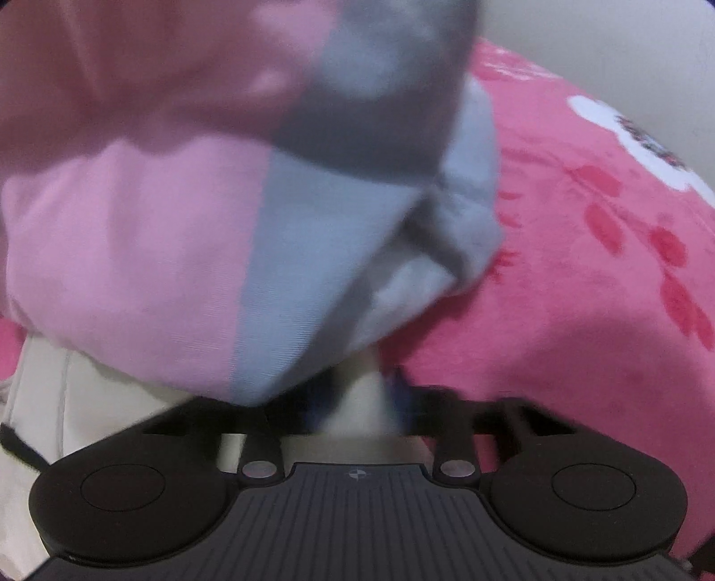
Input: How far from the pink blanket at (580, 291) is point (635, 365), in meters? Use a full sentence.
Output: Point (635, 365) and the pink blanket at (580, 291) sit about 0.063 m from each other.
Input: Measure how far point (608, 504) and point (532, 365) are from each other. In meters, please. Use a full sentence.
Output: Measured in 3D, the distance from point (608, 504) to point (532, 365) is 0.128 m.
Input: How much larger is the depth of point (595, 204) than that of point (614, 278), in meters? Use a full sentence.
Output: The camera's distance to point (595, 204) is greater than its distance to point (614, 278) by 0.038 m.
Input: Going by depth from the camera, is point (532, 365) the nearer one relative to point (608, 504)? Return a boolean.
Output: false
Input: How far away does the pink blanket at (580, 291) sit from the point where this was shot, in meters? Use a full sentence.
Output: From where the picture was taken, the pink blanket at (580, 291) is about 0.184 m away.
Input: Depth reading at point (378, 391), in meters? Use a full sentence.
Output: Seen from the camera, point (378, 391) lies at a depth of 0.153 m.
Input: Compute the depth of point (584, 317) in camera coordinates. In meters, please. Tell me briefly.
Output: The depth of point (584, 317) is 0.174 m.
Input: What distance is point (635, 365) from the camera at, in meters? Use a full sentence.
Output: The distance from the camera to point (635, 365) comes out to 0.156 m.
